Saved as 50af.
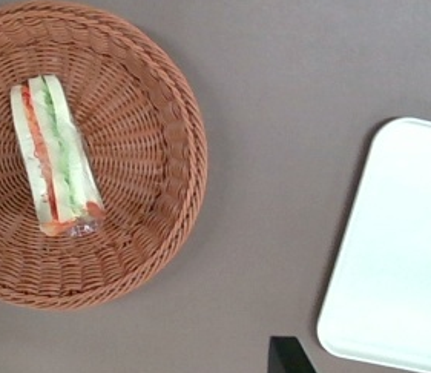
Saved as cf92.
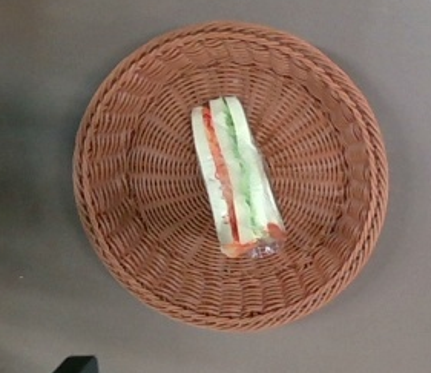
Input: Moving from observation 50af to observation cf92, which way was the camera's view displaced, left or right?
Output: Left.
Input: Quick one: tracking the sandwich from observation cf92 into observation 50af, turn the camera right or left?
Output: Left.
